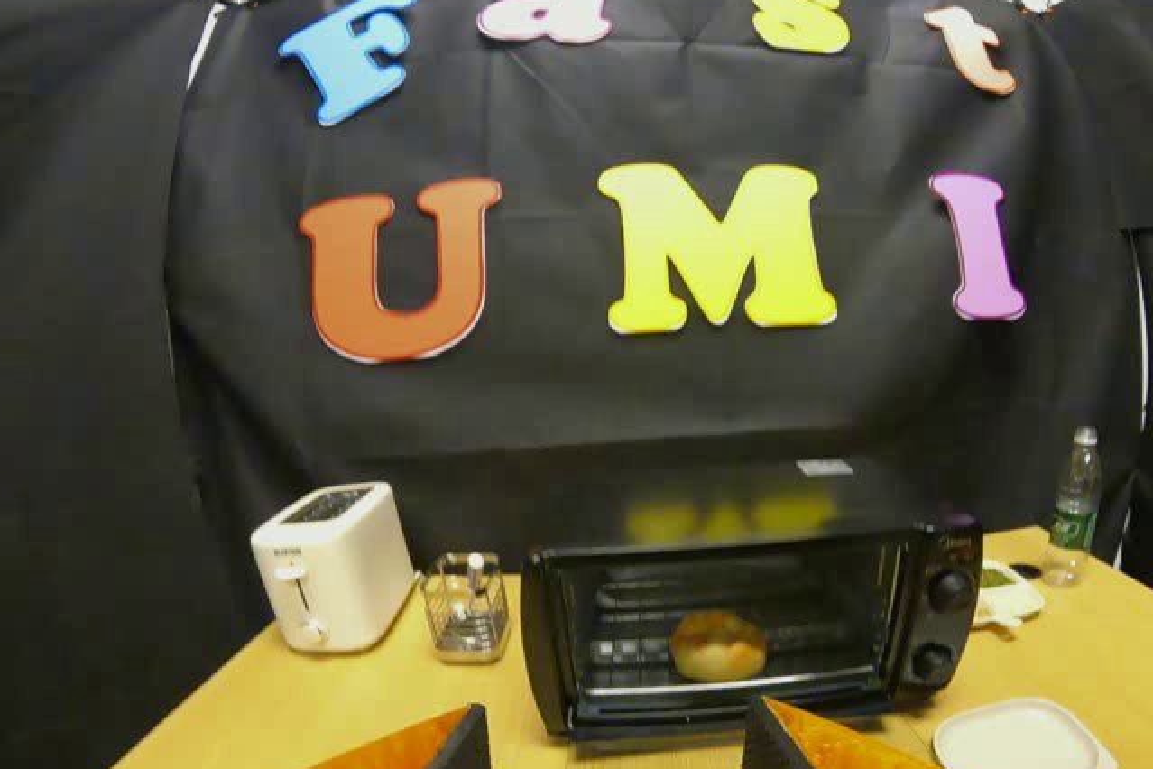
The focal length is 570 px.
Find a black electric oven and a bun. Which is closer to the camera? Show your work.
Black electric oven: at (800, 551), depth ~ 35.7 cm
Bun: at (719, 641), depth ~ 40.0 cm
Depths: 35.7 < 40.0
Closer to the camera: black electric oven
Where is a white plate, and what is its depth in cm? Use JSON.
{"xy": [1016, 746], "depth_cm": 31.5}
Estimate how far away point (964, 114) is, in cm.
69.6
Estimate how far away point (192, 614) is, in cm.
68.1
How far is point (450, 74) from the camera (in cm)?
64.5
